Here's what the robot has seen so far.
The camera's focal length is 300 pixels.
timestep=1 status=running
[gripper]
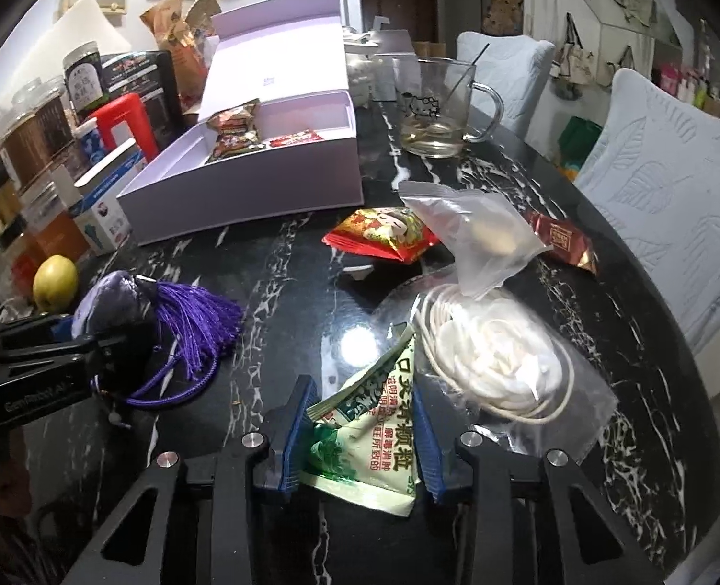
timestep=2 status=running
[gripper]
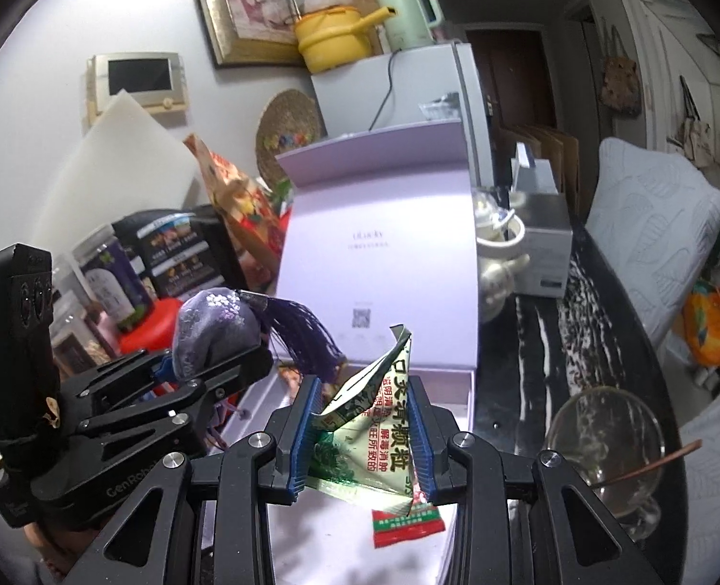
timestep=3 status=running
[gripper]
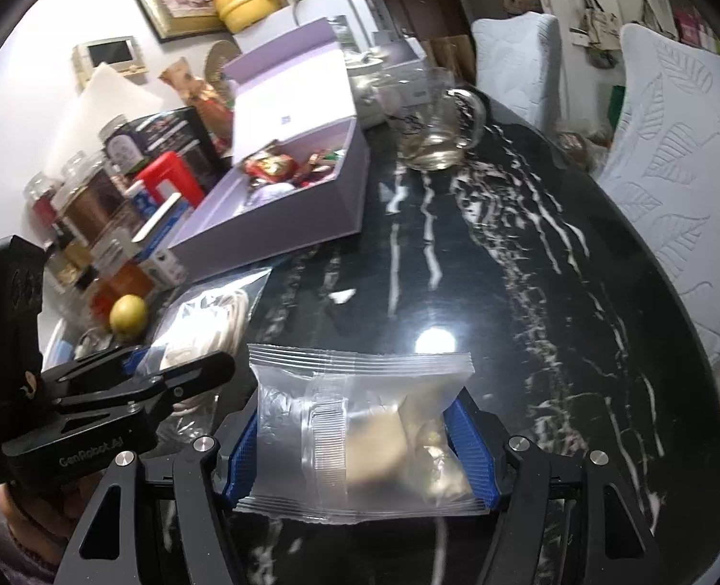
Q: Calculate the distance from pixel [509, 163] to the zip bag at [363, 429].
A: Looks like 30.9 cm.
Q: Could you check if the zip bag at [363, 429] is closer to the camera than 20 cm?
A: Yep.
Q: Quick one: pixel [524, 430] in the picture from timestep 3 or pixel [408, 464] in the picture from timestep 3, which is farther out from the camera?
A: Pixel [524, 430] in the picture from timestep 3 is further.
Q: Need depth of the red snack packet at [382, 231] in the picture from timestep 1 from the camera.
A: Roughly 14.5 cm from the viewpoint.
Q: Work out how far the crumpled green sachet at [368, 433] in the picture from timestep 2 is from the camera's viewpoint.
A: The crumpled green sachet at [368, 433] in the picture from timestep 2 sits about 9.5 cm away.
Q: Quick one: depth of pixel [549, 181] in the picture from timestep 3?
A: It's 23.1 cm away.
